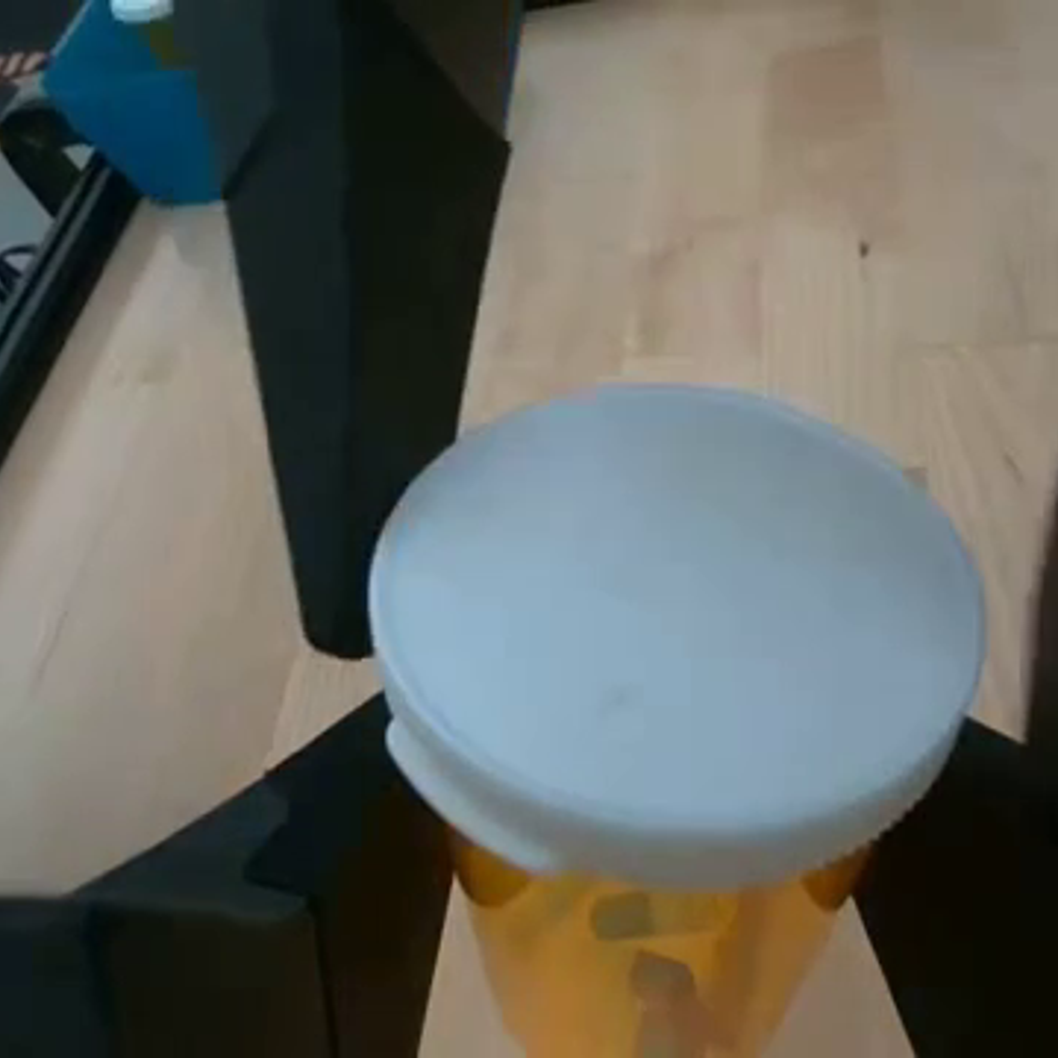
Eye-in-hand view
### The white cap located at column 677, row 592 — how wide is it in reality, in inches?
That'd be about 1.7 inches.

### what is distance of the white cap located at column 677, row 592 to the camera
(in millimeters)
About 69 millimeters from the camera.

